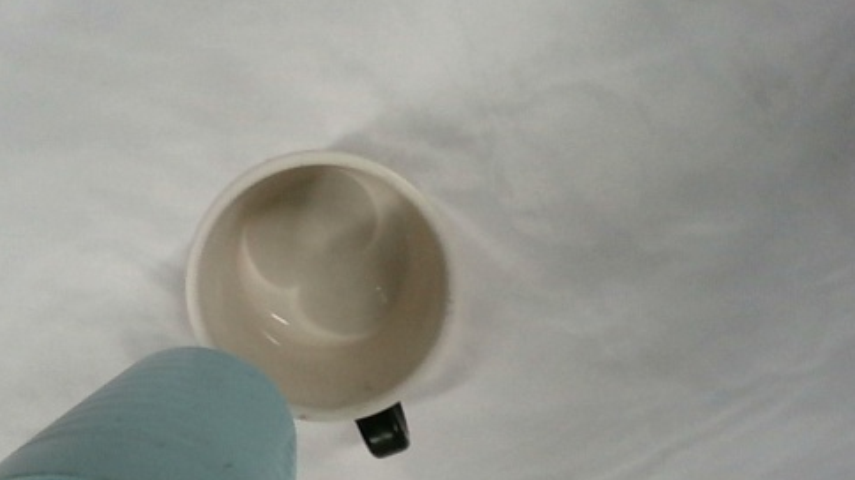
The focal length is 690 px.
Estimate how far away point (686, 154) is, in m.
0.31
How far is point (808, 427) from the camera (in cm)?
33.9
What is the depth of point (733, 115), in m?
0.30
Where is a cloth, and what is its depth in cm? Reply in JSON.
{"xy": [629, 87], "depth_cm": 29.9}
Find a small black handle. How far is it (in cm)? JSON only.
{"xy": [385, 427], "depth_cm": 26.3}
